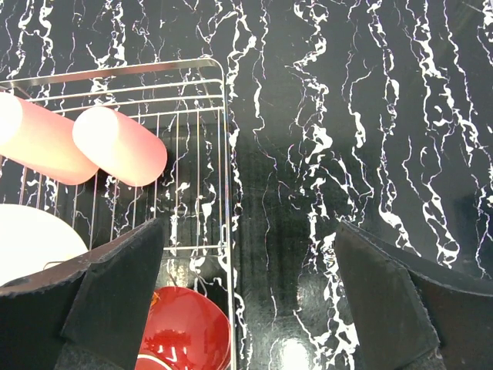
[request] Which sideways error, right or left from the camera's view, does the salmon-pink tumbler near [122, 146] have when the gripper is the reference?
[reply] left
[request] To bring the salmon-pink tumbler to the middle of the view, should the viewport pan left or right?
[reply] left
